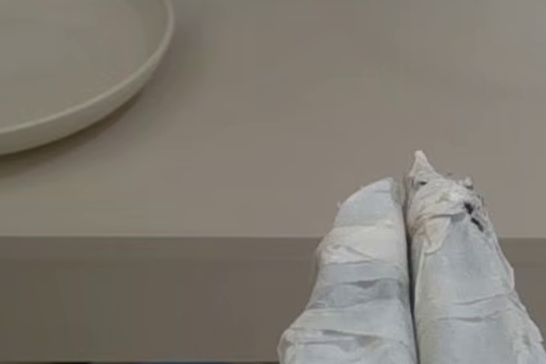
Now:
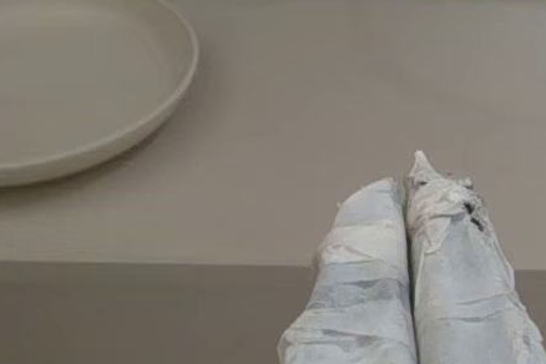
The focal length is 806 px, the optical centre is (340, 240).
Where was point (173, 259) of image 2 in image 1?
[149, 233]
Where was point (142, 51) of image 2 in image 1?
[117, 24]
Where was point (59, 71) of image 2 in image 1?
[29, 44]
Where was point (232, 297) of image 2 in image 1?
[212, 272]
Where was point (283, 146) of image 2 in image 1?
[264, 117]
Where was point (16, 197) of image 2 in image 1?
out of view
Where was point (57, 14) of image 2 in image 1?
out of view
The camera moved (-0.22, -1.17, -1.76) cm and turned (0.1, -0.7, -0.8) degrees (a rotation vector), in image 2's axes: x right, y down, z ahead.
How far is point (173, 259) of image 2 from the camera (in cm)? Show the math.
In image 1: (149, 233)
Lens distortion: small
With the camera's turn undone = (149, 233) rotated by (-0.1, 0.7, 0.8) degrees = (159, 232)
Parallax in y = 232 - 259 = -27 px
Pixels from centre = 232 - 240 = -8 px
Depth = (focal length * move down - pixels from centre * move ahead) / parallax = (806 * (-1.17) - (-8) * (-1.76)) / (-27) = (-943.02 - 14.08) / (-27) = -957.1 / (-27) = 35.4 cm
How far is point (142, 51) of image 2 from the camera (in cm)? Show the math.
In image 1: (117, 24)
Lens distortion: small
With the camera's turn undone = (117, 24) rotated by (-0.1, 0.7, 0.8) degrees = (131, 23)
Parallax in y = 23 - 51 = -28 px
Pixels from centre = 23 - 240 = -217 px
Depth = (focal length * move down - pixels from centre * move ahead) / parallax = (806 * (-1.17) - (-217) * (-1.76)) / (-28) = (-943.02 - 381.92) / (-28) = -1324.94 / (-28) = 47.3 cm
